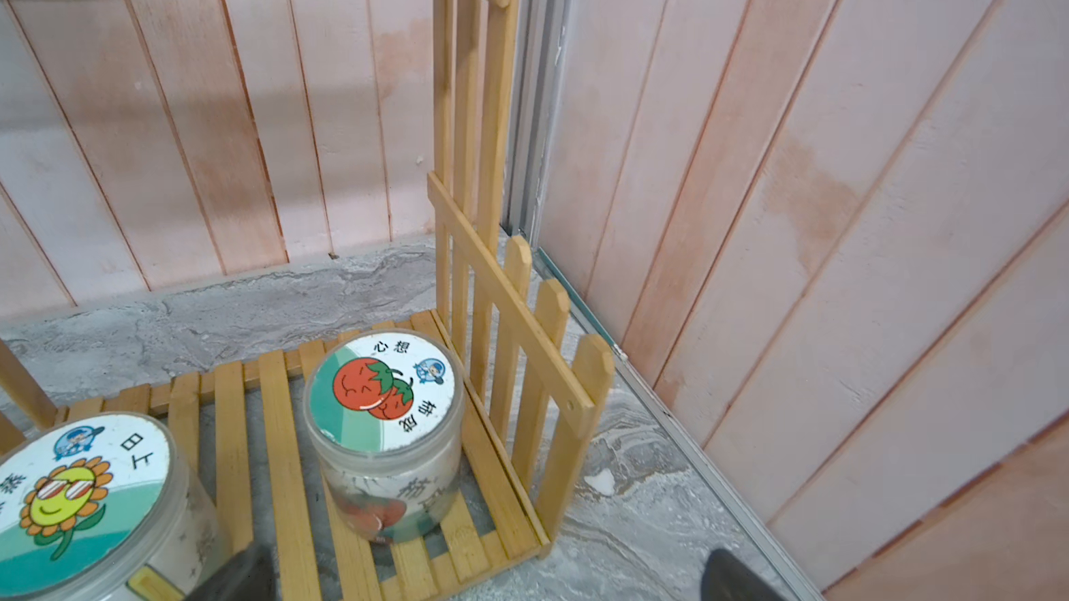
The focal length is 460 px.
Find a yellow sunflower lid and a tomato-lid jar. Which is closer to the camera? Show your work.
Yellow sunflower lid: at (73, 492), depth ≈ 19.5 cm
Tomato-lid jar: at (383, 395), depth ≈ 24.3 cm
Compare the depths: 19.5 < 24.3
Answer: yellow sunflower lid
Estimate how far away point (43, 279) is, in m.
0.417
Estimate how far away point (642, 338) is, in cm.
46.3
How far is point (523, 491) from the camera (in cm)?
30.3
